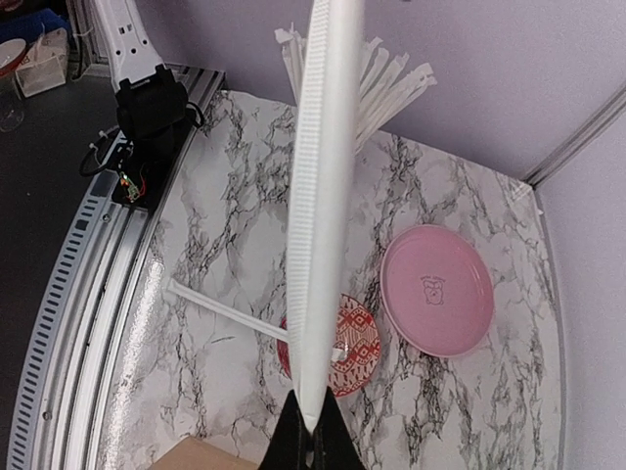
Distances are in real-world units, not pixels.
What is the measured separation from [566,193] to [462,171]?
26.3cm

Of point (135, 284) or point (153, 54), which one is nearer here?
point (153, 54)

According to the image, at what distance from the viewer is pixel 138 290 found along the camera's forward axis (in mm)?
380

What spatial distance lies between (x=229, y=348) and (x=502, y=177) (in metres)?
0.62

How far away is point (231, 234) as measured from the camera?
442 mm

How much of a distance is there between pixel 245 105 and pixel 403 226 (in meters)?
0.34

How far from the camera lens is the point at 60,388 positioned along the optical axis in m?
0.30

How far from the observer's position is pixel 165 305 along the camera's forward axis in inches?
14.99

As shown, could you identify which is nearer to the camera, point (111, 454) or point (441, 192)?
point (111, 454)

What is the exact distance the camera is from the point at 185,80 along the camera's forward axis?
1.826ft

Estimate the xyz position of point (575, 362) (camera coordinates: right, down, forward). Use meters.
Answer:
(0.506, 0.242, 0.456)

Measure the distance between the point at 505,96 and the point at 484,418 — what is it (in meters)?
0.56

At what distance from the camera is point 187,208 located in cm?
44.5

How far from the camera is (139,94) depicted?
33.4cm

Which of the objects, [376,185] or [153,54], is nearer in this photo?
[153,54]

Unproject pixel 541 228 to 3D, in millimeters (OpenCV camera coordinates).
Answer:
(502, -9, 596)

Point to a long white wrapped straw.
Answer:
(323,197)

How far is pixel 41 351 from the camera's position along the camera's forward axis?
31.4cm
